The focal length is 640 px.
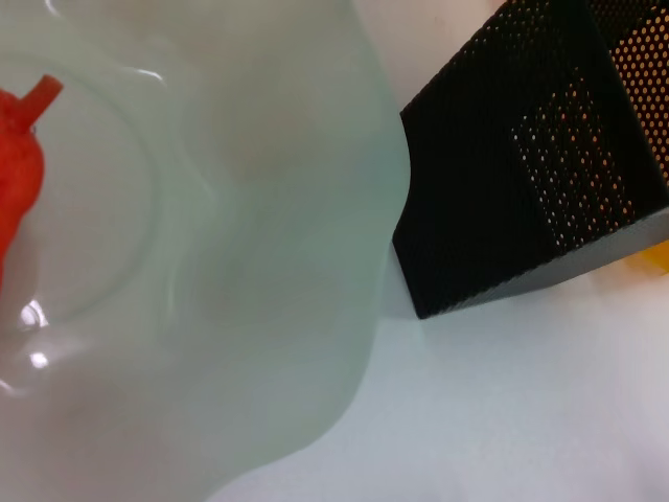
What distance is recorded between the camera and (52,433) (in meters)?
0.179

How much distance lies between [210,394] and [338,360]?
0.037 m

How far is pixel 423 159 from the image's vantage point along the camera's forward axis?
22.0 cm

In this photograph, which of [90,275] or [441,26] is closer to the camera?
[90,275]

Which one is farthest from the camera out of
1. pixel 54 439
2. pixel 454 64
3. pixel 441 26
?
pixel 441 26

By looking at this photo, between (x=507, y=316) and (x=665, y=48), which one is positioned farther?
(x=507, y=316)

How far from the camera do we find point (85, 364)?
0.186 metres

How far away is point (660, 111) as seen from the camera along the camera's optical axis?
21.6 cm

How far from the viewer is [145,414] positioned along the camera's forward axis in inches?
7.00

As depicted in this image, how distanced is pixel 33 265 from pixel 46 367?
0.099ft

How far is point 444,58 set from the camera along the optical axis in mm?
289

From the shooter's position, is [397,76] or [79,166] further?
[397,76]

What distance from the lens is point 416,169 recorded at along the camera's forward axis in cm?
22.4

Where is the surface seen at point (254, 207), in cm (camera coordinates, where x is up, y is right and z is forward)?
(1.5, -2.4, 21.3)

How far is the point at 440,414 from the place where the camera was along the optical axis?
9.04 inches

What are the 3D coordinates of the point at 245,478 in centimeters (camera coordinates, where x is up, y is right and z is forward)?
(-6.9, -2.5, 19.6)

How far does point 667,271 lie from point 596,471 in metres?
0.104

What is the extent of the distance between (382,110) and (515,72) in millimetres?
39

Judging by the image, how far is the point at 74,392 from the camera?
18.3cm

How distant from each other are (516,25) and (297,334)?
104 mm

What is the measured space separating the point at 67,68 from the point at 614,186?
17.0cm

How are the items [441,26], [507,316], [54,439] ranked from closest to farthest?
[54,439] < [507,316] < [441,26]

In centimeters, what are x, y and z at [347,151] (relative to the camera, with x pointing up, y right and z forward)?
(3.1, 0.6, 19.4)
